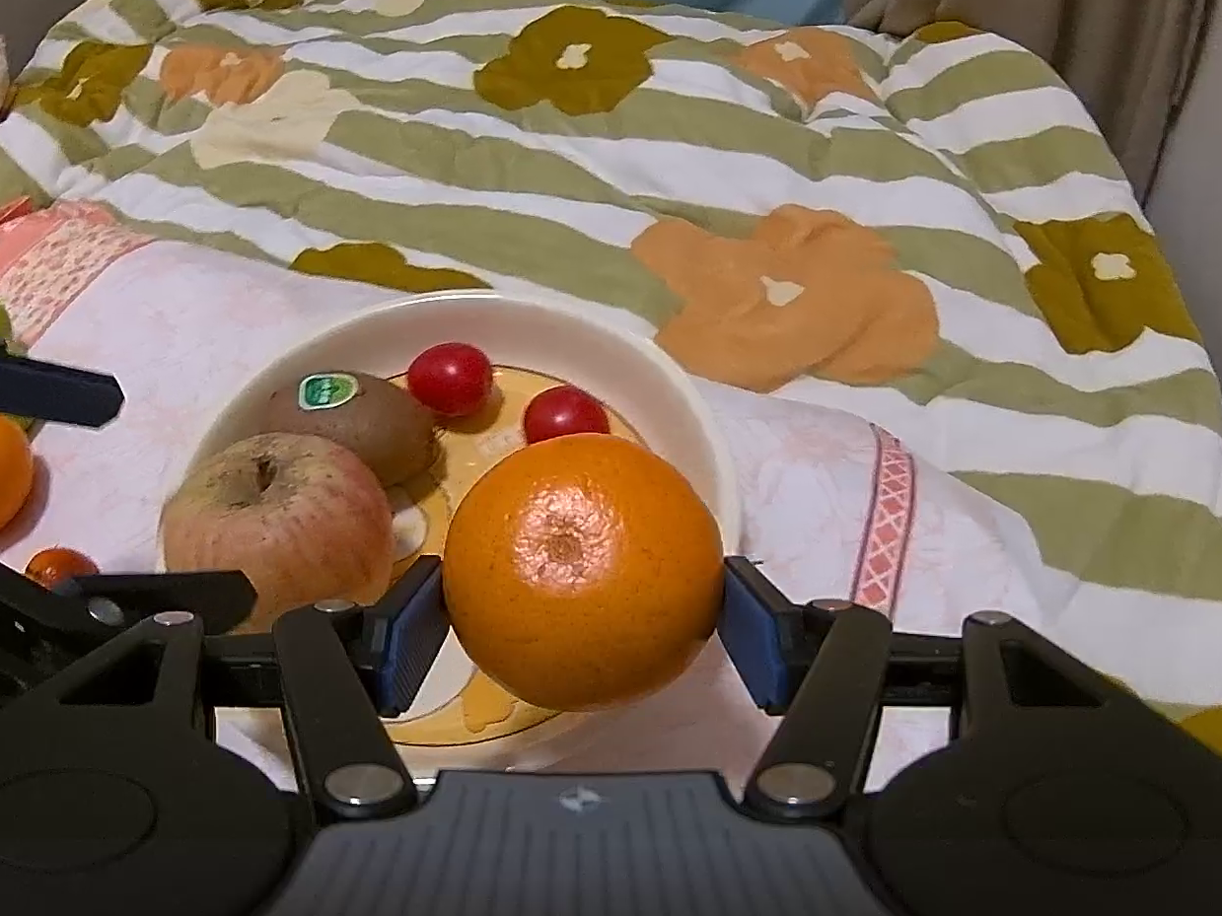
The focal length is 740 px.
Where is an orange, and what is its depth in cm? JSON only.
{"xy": [585, 557], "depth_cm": 12.0}
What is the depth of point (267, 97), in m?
0.932
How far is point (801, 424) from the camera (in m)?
0.295
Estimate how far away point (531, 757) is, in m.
0.175
